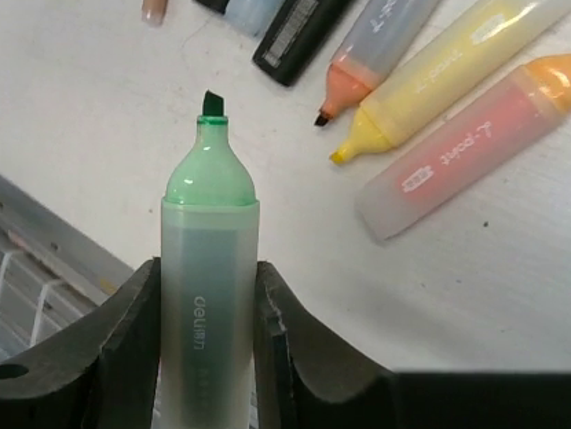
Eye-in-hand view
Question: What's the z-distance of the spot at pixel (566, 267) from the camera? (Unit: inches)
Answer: That's 7.9 in.

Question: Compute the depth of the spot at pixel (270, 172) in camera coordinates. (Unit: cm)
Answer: I'd say 25.7 cm.

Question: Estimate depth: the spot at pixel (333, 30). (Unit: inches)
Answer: About 9.4 in.

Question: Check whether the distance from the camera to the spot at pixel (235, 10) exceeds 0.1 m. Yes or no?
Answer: Yes

